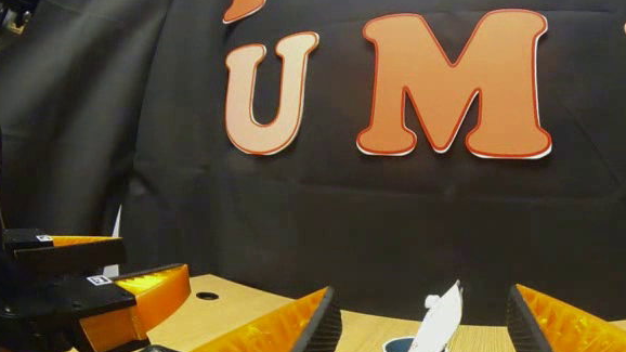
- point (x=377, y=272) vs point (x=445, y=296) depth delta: 28.1 cm
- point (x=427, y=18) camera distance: 55.9 cm
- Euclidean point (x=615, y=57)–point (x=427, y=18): 35.8 cm
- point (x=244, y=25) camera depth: 85.4 cm
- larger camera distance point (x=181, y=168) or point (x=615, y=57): point (x=181, y=168)
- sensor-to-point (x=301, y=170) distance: 73.7 cm
